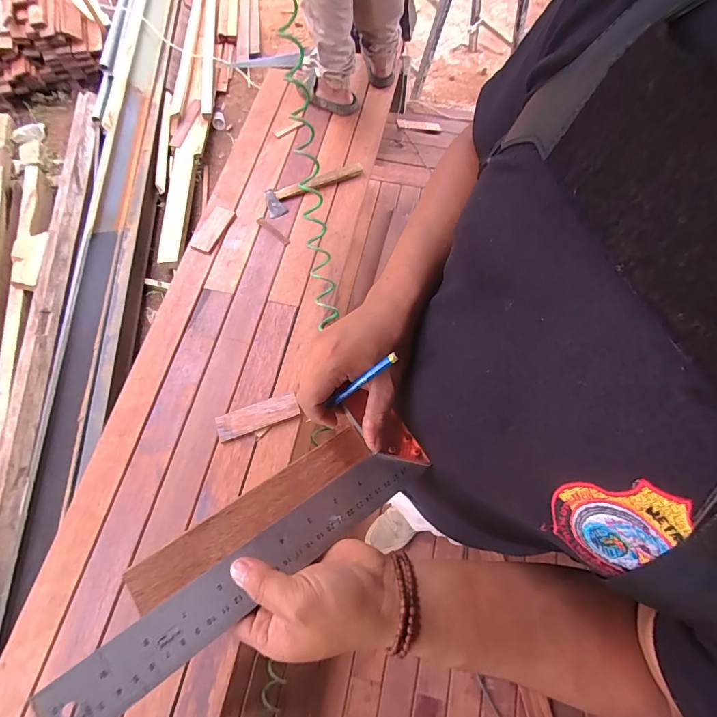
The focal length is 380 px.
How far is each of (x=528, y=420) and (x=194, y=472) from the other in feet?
2.870

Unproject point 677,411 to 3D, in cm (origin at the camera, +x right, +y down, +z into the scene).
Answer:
(12.6, 2.1, 15.0)

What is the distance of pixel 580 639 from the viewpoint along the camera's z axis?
272 millimetres

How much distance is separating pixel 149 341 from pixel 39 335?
157.3 cm

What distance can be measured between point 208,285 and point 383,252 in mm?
795

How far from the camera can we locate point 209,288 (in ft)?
3.533

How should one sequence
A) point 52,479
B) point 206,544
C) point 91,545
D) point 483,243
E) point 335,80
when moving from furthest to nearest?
1. point 52,479
2. point 335,80
3. point 91,545
4. point 206,544
5. point 483,243

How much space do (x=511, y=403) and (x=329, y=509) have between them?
0.576 feet

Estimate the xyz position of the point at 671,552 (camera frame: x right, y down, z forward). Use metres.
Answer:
(0.129, 0.080, 0.157)

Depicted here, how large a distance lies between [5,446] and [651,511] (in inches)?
100.90

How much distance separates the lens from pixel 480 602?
0.917 feet

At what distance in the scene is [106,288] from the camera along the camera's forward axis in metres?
2.294

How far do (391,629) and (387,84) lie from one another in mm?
1681

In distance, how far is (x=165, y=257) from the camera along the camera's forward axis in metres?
2.331

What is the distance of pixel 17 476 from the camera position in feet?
6.194

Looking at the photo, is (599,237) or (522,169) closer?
(599,237)

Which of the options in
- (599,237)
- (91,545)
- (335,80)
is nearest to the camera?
(599,237)

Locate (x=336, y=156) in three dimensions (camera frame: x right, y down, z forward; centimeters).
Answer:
(-7.1, -67.0, 126.0)

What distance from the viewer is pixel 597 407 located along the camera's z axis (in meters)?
0.175

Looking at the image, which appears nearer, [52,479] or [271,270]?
[271,270]

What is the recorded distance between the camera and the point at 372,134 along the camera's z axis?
4.331 feet

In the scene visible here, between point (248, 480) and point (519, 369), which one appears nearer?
point (519, 369)

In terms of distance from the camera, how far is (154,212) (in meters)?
2.478
